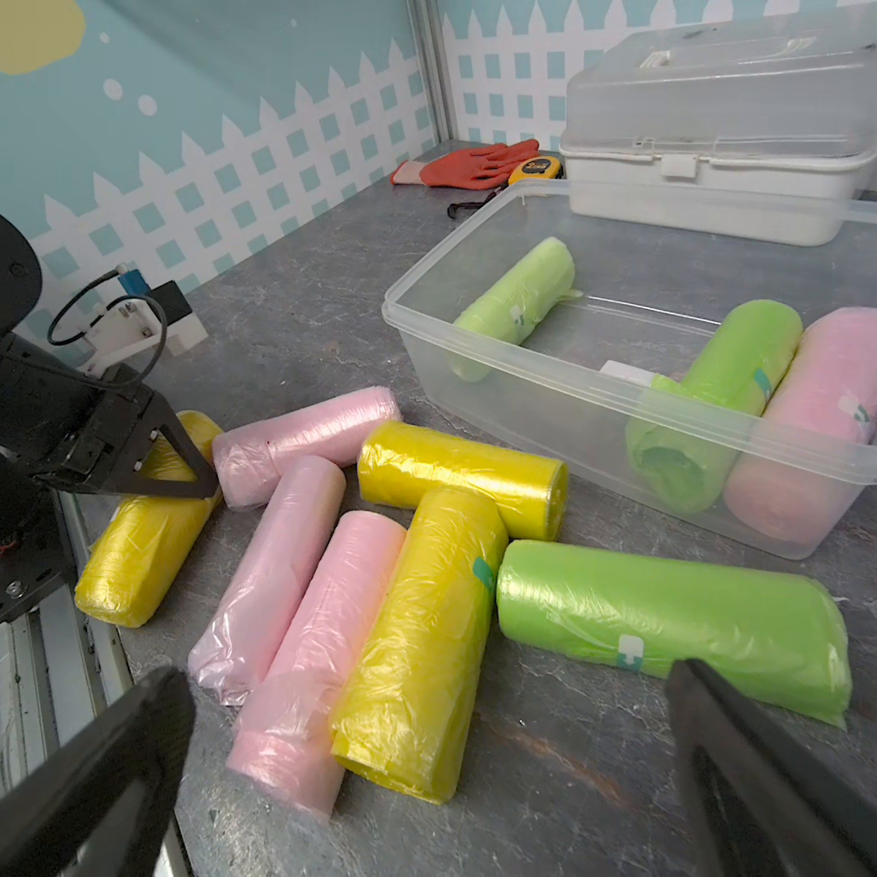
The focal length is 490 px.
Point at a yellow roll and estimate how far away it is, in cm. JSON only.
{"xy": [403, 710], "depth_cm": 20.7}
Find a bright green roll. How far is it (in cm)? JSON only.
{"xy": [636, 613], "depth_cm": 22.3}
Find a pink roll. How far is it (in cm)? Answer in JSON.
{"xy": [281, 753], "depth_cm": 21.3}
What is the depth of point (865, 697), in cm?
21.8
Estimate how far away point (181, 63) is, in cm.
62.4
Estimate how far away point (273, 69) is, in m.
0.69
